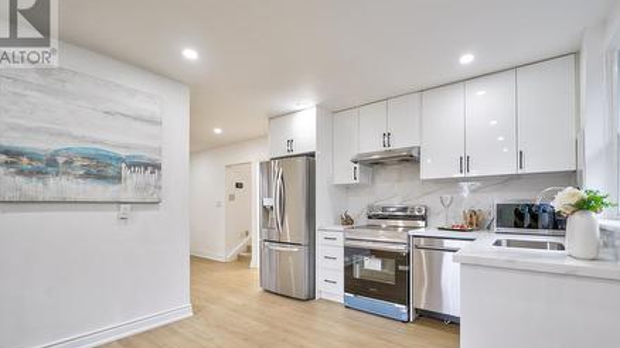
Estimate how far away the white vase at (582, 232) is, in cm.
129.5
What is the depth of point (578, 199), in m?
1.346
